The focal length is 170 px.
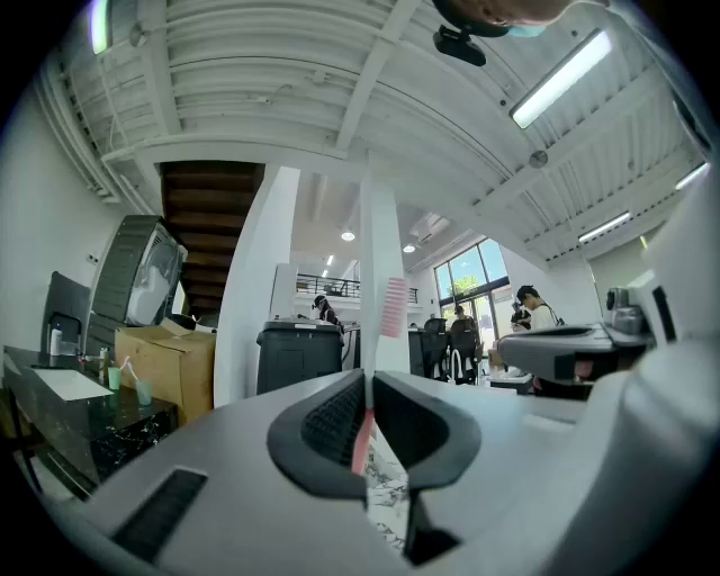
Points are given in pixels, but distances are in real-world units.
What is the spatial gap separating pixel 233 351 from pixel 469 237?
6.81 m

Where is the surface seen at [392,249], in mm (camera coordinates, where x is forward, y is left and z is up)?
(1075, -189, 245)

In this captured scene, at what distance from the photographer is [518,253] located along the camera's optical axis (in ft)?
8.50

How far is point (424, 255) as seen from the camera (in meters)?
6.91

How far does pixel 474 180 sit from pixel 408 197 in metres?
0.87

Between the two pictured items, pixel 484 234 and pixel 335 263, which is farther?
pixel 335 263

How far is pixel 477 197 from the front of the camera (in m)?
1.79

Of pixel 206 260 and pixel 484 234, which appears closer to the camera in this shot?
pixel 206 260

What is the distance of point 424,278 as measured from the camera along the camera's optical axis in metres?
7.45

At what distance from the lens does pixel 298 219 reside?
5.27 meters

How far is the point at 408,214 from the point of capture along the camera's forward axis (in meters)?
5.20

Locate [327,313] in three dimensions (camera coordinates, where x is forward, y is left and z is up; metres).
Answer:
(2.362, 0.495, -0.375)

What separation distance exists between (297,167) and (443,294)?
694.2cm

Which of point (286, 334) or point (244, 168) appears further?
point (244, 168)

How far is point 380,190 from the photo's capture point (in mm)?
1227

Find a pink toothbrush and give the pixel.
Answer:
(393, 307)

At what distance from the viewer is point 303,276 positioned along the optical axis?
5.96 meters

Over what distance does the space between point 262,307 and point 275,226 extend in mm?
828
